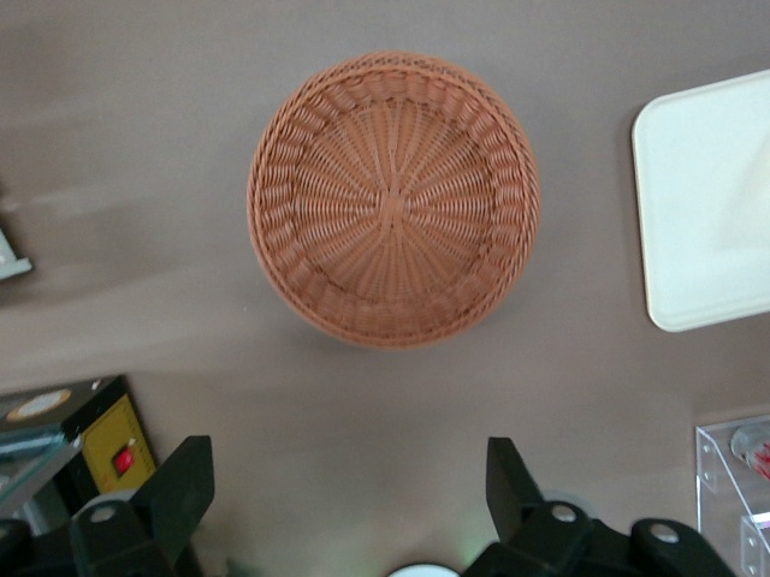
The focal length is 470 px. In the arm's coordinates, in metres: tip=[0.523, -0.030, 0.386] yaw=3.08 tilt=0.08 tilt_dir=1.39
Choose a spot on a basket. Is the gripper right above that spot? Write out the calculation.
Basket: at (394, 191)
Spot straight below the gripper: (378, 260)
Offset right in the image ≈ 0.018 m
Offset up in the image ≈ 0.075 m
Image right, in the arm's axes = (cos(yaw), sin(yaw)) = (cos(3.08), sin(3.08)) = (-0.998, 0.062)
Image up, in the arm's axes = (-sin(yaw), cos(yaw)) = (-0.062, -0.998)
Move = offset right · image right + offset up · image up = 0.018 · (-0.998, 0.062) + 0.075 · (-0.062, -0.998) = (-0.023, -0.074) m
New position = tip + move = (0.523, -0.030) + (-0.023, -0.074) = (0.500, -0.104) m
Length of the move = √((-0.023)² + (-0.074)²) = 0.077 m
Lined up (within 0.02 m)? 0.077 ≥ 0.02, so no
